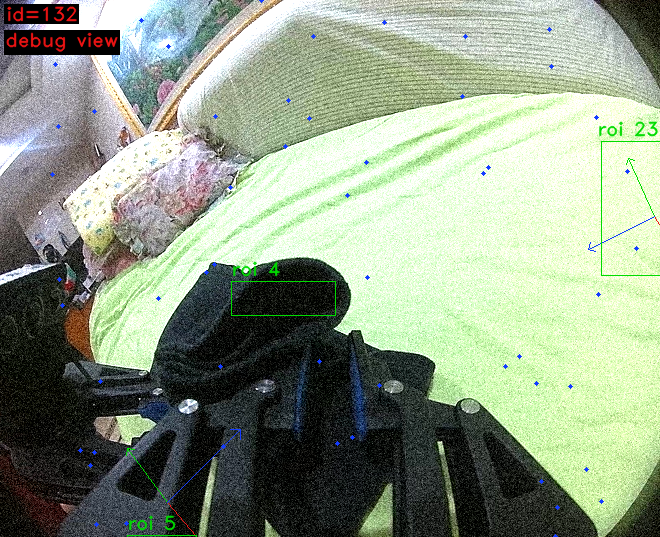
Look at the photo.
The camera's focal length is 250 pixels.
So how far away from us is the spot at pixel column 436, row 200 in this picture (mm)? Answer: 243 millimeters.
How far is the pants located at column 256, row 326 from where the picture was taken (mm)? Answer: 104 millimeters.
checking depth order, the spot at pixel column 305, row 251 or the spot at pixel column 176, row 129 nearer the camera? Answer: The spot at pixel column 305, row 251.
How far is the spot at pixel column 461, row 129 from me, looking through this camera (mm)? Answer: 283 millimeters.
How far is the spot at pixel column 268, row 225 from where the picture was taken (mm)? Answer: 379 millimeters.
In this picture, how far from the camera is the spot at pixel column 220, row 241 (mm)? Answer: 433 millimeters.
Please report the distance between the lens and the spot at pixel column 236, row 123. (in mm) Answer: 566 millimeters.
